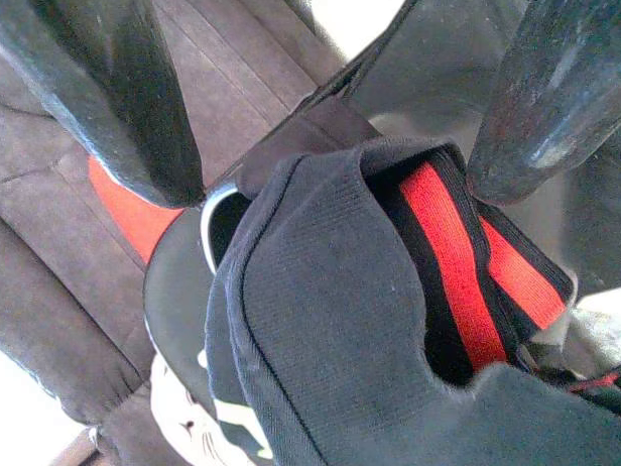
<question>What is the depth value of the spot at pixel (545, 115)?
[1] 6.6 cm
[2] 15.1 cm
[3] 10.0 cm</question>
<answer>1</answer>
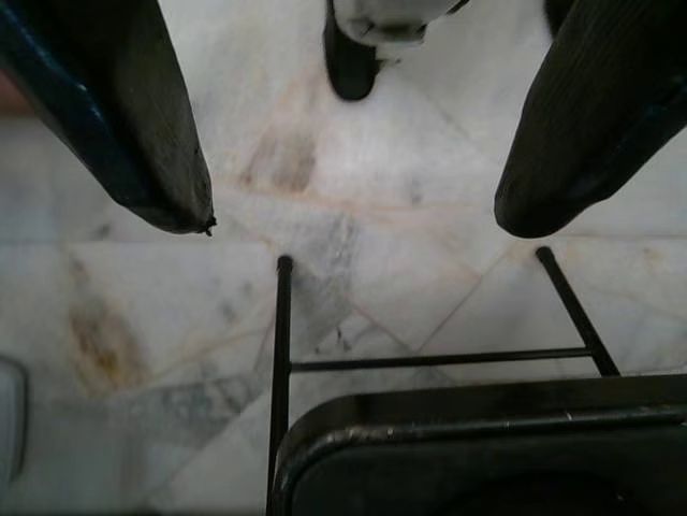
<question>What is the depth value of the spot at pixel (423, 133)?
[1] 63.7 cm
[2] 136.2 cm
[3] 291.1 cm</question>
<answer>1</answer>
